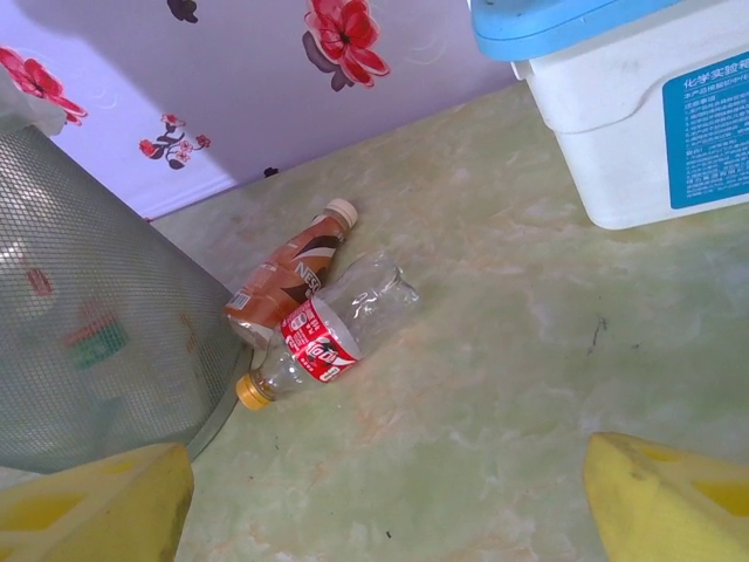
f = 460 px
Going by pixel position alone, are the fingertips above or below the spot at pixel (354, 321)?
below
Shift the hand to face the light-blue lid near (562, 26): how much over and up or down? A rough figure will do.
7 centimetres right and 9 centimetres up
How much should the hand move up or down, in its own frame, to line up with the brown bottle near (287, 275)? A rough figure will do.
9 centimetres down
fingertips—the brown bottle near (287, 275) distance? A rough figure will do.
32 centimetres
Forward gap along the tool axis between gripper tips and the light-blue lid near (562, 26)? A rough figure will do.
14 centimetres
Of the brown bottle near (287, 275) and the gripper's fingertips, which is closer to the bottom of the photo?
the gripper's fingertips
